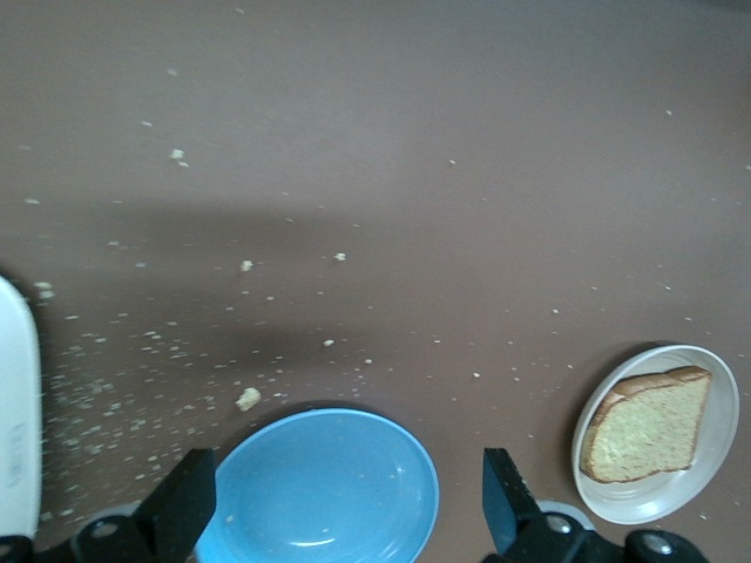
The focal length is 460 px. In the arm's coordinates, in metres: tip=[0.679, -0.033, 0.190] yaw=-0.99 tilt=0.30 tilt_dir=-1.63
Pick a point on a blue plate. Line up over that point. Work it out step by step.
Blue plate: at (330, 486)
Where the gripper would land: (303, 303)
Gap right in the image: about 0.012 m
Gap up in the image: about -0.161 m
Image right, in the arm's axes = (cos(yaw), sin(yaw)) = (cos(-0.99), sin(-0.99)) = (0.549, -0.836)
Image up, in the arm's axes = (-sin(yaw), cos(yaw)) = (0.836, 0.549)
Move = gap right * image right + gap up * image up = 0.012 * (0.549, -0.836) + (-0.161) * (0.836, 0.549) = (-0.128, -0.098) m
Goal = tip + move = (0.679, -0.033) + (-0.128, -0.098) = (0.551, -0.131) m
Length of the move = sqrt((-0.128)^2 + (-0.098)^2) = 0.161 m
Lined up already (within 0.02 m)? 0.161 >= 0.02, so no
